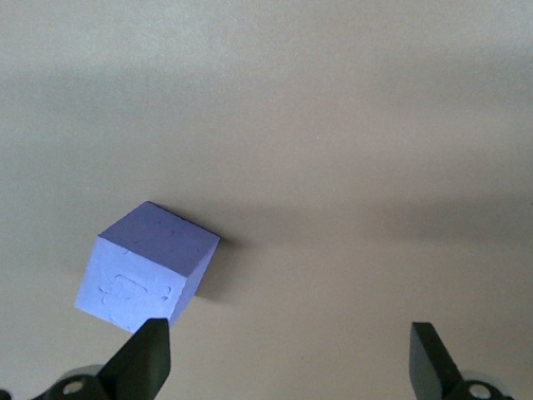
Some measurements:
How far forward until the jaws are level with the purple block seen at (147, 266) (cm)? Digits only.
8.6
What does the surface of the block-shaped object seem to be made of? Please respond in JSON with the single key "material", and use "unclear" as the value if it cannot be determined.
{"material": "unclear"}
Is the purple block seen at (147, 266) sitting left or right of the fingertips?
left
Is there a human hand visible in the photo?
No, there is no human hand visible in the photo.
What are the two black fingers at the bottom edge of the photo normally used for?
They are normally used for gripping and holding objects.
